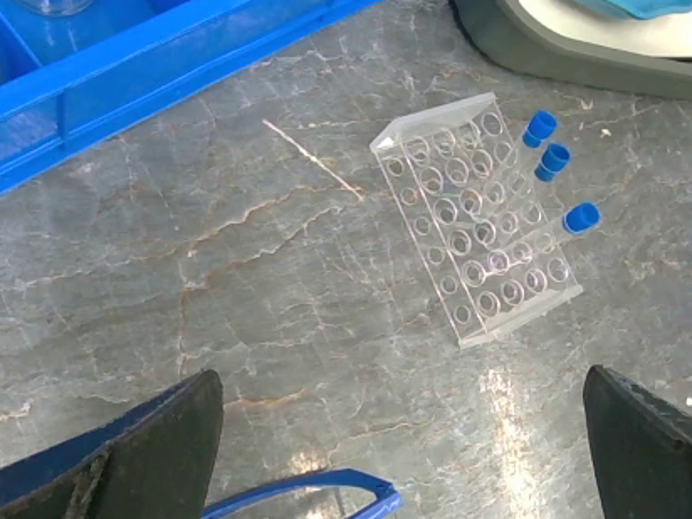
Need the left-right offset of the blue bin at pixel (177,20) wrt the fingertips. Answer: Best guess: 9.0 cm left.
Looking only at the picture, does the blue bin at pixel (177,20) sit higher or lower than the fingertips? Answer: In the picture, the blue bin at pixel (177,20) appears higher than the fingertips.
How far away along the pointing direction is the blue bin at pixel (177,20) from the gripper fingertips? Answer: 16.9 cm more.
